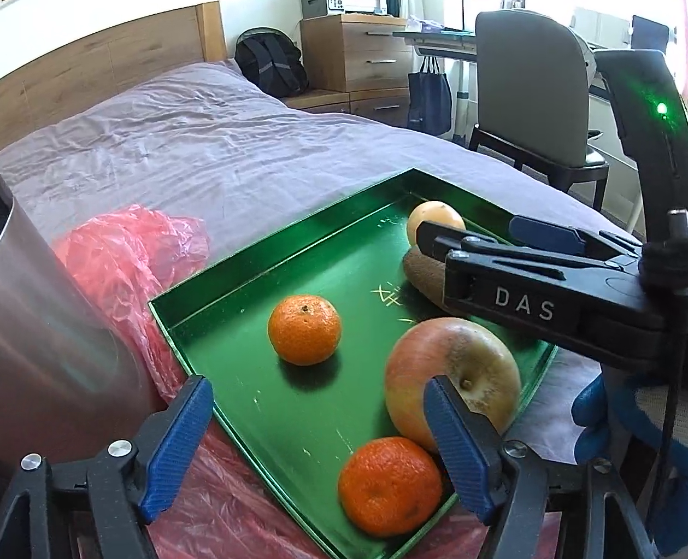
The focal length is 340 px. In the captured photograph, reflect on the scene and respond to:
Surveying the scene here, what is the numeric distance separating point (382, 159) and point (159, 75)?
4.536 ft

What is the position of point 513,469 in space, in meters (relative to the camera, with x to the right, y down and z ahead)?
(0.043, 0.046, 0.065)

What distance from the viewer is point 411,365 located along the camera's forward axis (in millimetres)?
146

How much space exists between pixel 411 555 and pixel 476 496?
0.08 meters

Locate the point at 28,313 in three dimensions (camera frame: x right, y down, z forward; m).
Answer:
(-0.112, 0.011, 0.080)

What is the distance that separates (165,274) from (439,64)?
5.564 ft

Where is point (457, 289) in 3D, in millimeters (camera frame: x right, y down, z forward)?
(40, 3, 114)

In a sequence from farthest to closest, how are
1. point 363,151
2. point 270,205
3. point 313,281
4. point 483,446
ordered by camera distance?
point 363,151, point 270,205, point 313,281, point 483,446

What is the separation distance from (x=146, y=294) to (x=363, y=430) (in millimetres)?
184

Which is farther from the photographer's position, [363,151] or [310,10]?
[310,10]

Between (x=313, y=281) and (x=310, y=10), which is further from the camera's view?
(x=310, y=10)

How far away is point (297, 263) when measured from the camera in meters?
0.28

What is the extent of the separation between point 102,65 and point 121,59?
0.09 m

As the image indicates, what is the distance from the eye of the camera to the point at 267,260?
0.27 meters

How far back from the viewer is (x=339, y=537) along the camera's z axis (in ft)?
0.41

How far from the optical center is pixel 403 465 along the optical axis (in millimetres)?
122

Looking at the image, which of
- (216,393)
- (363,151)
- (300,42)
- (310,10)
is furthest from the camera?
(300,42)

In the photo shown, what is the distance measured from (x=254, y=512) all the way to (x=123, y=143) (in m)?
0.87

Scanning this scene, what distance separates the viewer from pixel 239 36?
1296 mm

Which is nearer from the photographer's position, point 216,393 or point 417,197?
point 216,393

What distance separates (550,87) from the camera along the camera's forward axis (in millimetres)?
689

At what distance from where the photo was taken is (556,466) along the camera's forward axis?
66 millimetres

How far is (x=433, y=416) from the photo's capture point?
10.4cm
